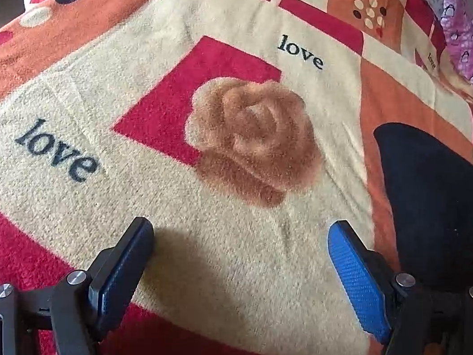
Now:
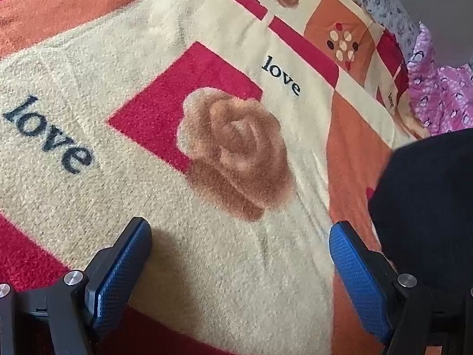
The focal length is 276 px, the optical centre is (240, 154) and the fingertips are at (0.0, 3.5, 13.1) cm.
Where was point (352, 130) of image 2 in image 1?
[387, 97]
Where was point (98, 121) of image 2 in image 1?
[103, 129]
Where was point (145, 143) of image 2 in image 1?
[152, 142]
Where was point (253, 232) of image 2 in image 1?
[272, 218]
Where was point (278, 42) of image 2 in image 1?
[292, 20]
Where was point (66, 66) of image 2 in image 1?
[72, 86]
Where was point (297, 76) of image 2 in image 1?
[317, 50]
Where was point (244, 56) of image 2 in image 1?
[256, 40]
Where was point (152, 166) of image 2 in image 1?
[158, 164]
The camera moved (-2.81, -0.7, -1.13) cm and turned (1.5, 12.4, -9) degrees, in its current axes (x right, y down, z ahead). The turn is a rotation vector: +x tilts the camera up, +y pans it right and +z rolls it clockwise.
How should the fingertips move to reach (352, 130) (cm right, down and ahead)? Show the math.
In image 1: (387, 97)
Lens distortion: too large to triangulate
Depth by eye ≈ 34.3 cm
Right of the camera ≈ 14.8 cm
Down from the camera ≈ -3.2 cm
Offset = (right, down, depth) - fingertips = (14.8, -3.2, 34.3) - (0.0, 3.5, 13.1) = (14.8, -6.7, 21.2) cm
Would the fingertips close on that exact spot? no
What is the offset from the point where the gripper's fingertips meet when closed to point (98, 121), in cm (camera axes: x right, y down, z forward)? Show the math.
In image 1: (103, 129)
Lens distortion: large, but it has little effect on this depth
With the camera's turn undone = (103, 129) rotated by (-1.5, -12.4, 9) degrees = (25, 104)
Parallax in x = 25 - 98 = -73 px
Pixels from centre = 25 - 240 = -215 px
Depth = (focal length * move right - pixels from centre * move ahead) / parallax = (276 * (-2.81) - (-215) * (-1.13)) / (-73) = (-775.56 - 242.95) / (-73) = -1018.51 / (-73) = 14.0 cm
Right of the camera ≈ -8.1 cm
Down from the camera ≈ -1.9 cm
Offset = (right, down, depth) - fingertips = (-8.1, -1.9, 14.0) - (0.0, 3.5, 13.1) = (-8.1, -5.4, 0.9) cm
Would the fingertips close on that exact spot? no
